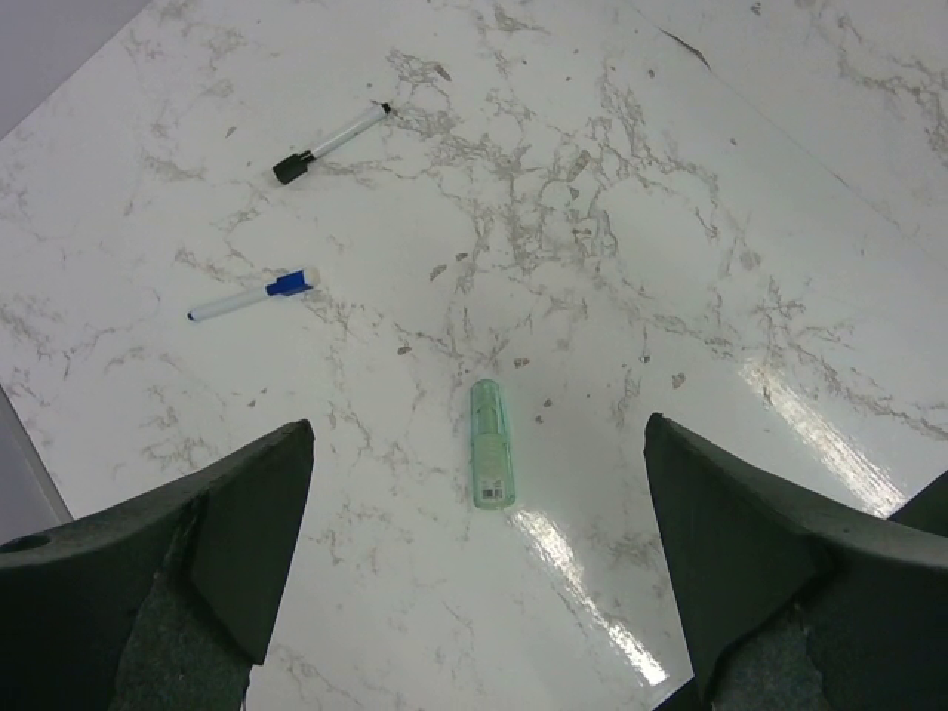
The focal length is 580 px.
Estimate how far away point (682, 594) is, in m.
0.123
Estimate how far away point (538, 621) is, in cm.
37.1
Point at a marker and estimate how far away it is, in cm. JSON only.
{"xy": [288, 169], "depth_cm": 45.3}
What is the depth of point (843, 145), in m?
0.381
